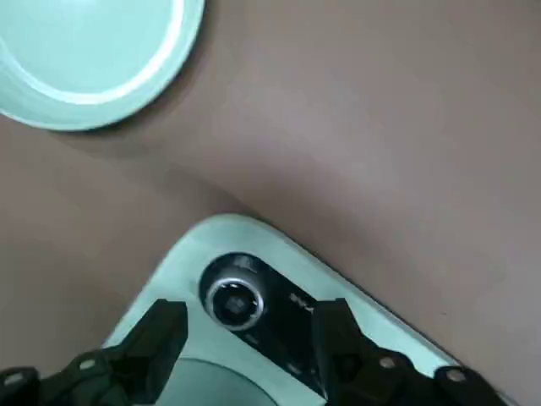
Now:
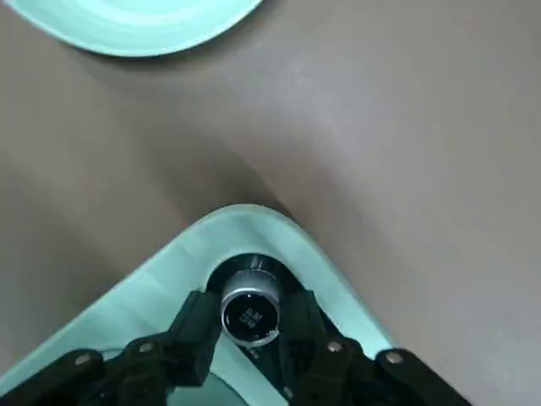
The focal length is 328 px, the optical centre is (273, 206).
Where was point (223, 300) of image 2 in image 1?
[210, 296]
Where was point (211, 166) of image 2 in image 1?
[187, 195]
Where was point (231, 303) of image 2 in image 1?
[215, 295]
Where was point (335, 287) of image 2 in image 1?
[304, 264]
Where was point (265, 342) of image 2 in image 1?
[250, 325]
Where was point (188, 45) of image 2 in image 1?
[138, 104]
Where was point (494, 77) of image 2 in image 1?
[397, 55]
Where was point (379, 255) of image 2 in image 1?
[350, 231]
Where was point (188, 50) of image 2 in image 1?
[143, 108]
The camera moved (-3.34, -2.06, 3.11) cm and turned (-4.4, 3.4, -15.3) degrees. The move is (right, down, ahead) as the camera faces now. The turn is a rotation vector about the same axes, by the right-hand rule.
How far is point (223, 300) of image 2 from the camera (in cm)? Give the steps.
Same point in image 1: (210, 296)
Lens distortion: small
Without the rotation = (210, 296) rotated by (4.4, -3.4, 15.3) degrees = (173, 249)
Disparity in y = 249 - 300 = -51 px
Pixels from centre = 249 - 206 = 43 px
Depth = (focal length · move down - pixels from centre · move ahead) / disparity = (328 · (-2.06) - 43 · 3.11) / (-51) = (-675.68 - 133.73) / (-51) = -809.41 / (-51) = 15.9 cm
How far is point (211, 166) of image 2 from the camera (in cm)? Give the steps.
Same point in image 1: (187, 195)
Lens distortion: small
Without the rotation = (187, 195) rotated by (4.4, -3.4, 15.3) degrees = (175, 144)
Disparity in x = 175 - 211 = -36 px
Pixels from centre = 175 - 273 = -98 px
Depth = (focal length · move right - pixels from centre · move ahead) / disparity = (328 · (-3.34) - (-98) · 3.11) / (-36) = (-1095.52 - (-304.78)) / (-36) = -790.74 / (-36) = 22.0 cm
